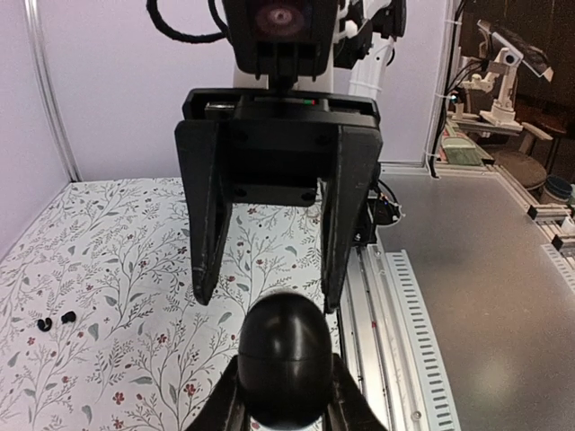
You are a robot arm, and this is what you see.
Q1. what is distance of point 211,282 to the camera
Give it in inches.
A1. Roughly 5.0 inches.

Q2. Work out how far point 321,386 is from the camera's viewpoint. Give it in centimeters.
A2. Roughly 6.3 centimeters.

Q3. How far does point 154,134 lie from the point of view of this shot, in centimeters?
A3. Roughly 72.5 centimeters.

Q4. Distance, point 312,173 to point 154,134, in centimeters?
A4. Roughly 67.8 centimeters.

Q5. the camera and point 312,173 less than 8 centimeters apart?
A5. No.

